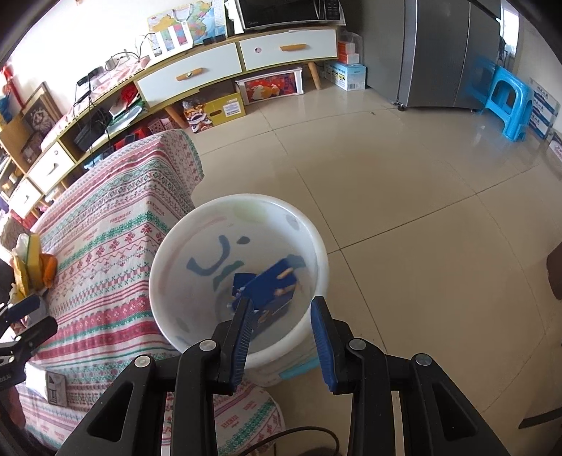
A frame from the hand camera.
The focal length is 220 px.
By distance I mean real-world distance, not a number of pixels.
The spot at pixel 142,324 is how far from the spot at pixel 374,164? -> 75.5 centimetres
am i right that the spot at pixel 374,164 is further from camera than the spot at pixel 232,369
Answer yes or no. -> yes
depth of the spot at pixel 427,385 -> 4.7 centimetres
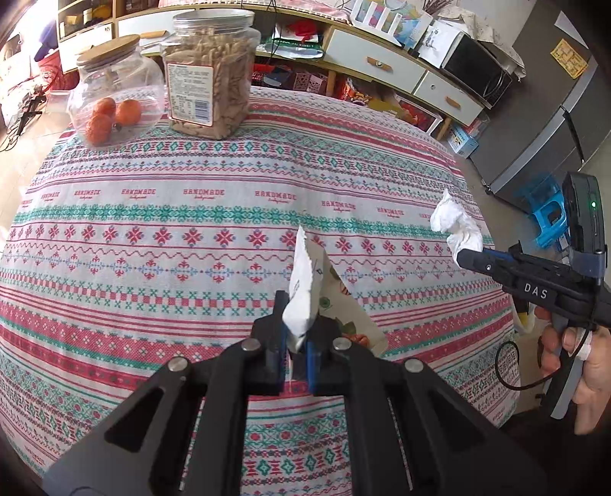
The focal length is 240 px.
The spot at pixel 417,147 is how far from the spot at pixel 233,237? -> 37.1 centimetres
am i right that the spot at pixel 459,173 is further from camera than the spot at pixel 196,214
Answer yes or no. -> yes
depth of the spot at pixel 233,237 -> 19.8 centimetres
